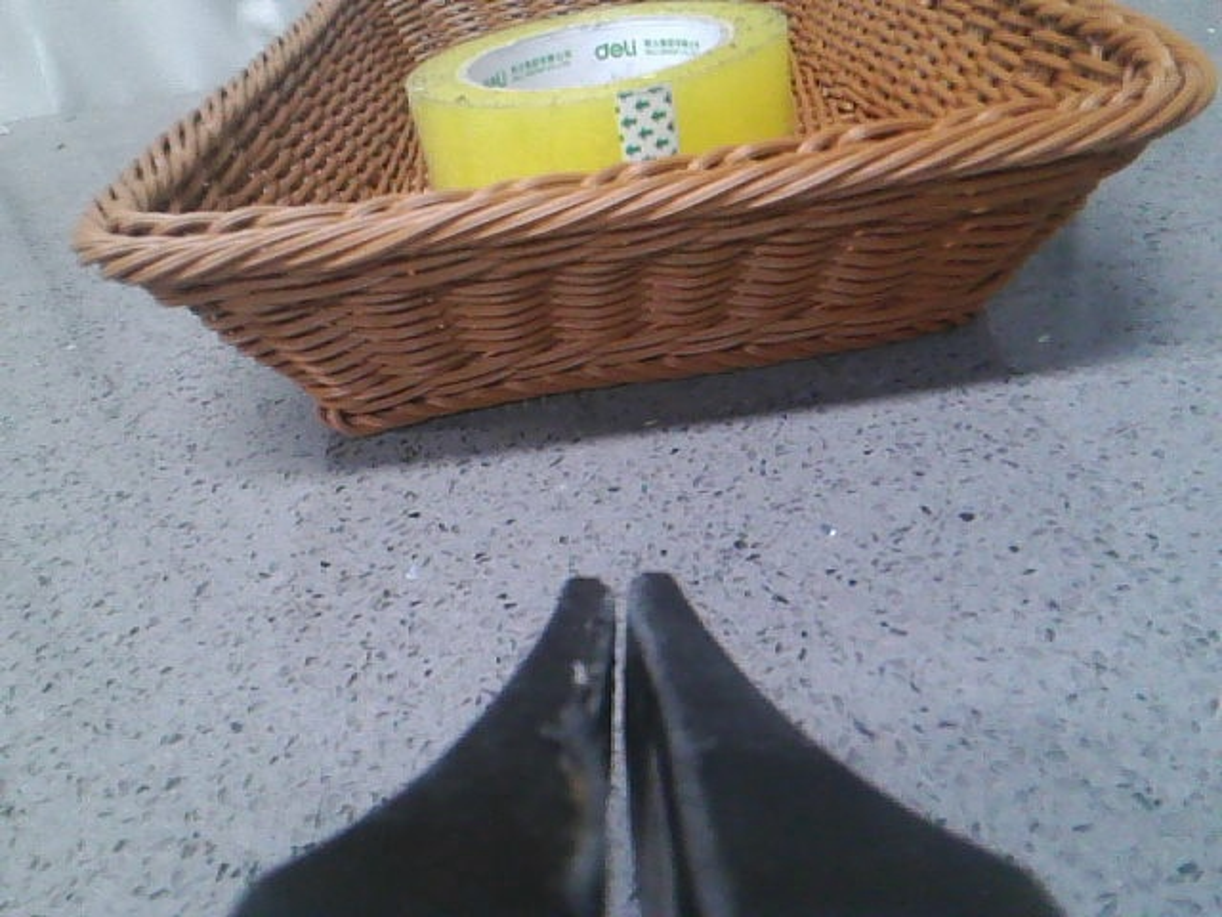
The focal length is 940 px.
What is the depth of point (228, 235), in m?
0.19
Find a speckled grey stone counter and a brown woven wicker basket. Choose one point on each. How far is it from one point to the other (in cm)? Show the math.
Speckled grey stone counter: at (917, 575), depth ≈ 17.8 cm
Brown woven wicker basket: at (575, 289), depth ≈ 20.7 cm
Difference in the image plane ≈ 8.8 cm
Depth difference = 20.7 − 17.8 = 2.9 cm
Straight-line distance = √(difference in the image plane² + depth difference²) = √(8.8² + 2.9²) = 9.3 cm
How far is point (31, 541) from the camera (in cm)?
22.7
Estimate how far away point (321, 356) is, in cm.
21.6
